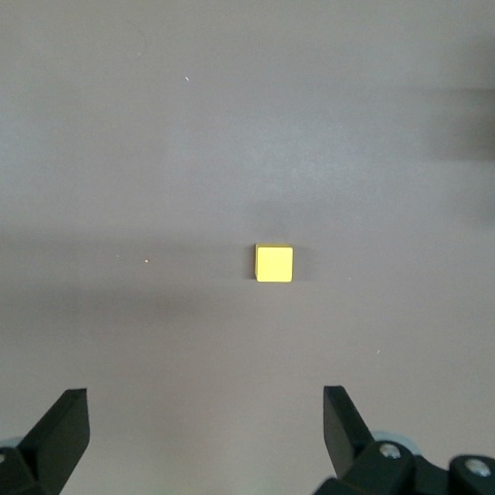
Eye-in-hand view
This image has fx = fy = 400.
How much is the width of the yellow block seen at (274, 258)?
Around 52 mm
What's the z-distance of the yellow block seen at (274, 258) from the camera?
Around 563 mm
